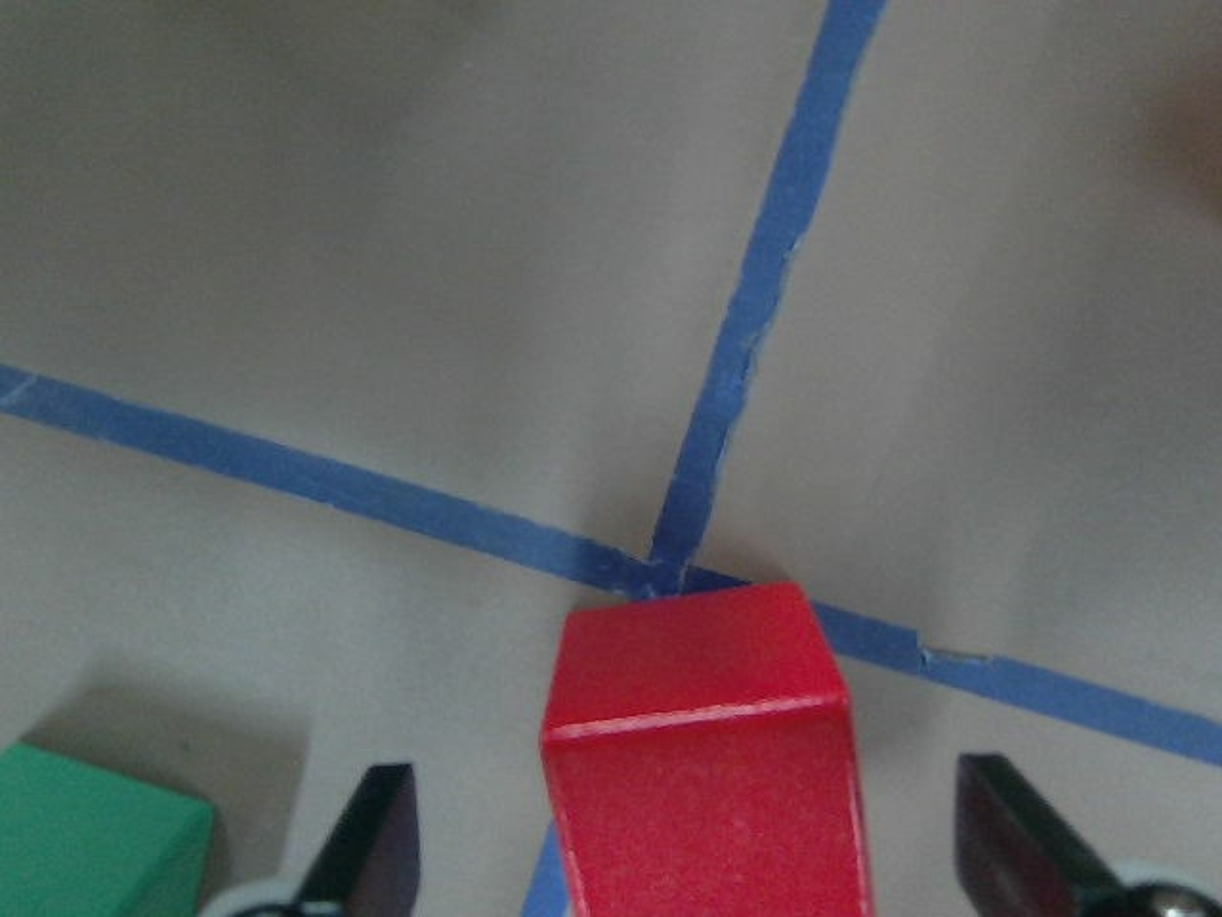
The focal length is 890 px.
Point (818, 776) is 4.9 centimeters above the table.
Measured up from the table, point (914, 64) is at 0.0 centimeters.
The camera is 17.5 centimeters above the table.
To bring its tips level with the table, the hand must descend 3.2 centimeters.
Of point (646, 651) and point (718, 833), point (718, 833) is higher.
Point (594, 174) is 0.0 centimeters above the table.
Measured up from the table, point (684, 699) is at 4.4 centimeters.
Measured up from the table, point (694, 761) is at 4.9 centimeters.
